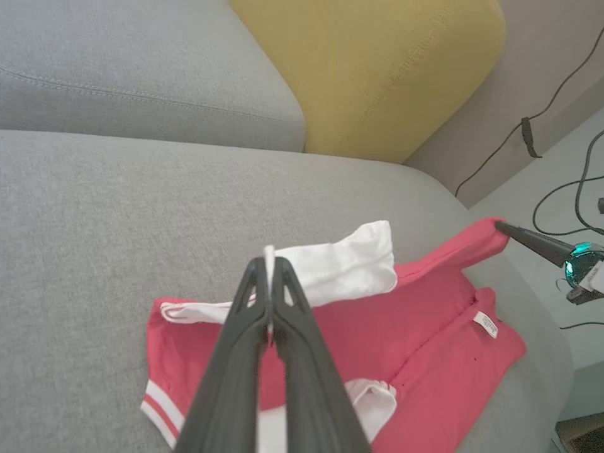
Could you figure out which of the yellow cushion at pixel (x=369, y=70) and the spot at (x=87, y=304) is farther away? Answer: yellow cushion at pixel (x=369, y=70)
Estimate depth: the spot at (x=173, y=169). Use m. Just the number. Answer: 0.305
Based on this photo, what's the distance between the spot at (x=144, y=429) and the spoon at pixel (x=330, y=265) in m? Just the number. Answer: not in frame
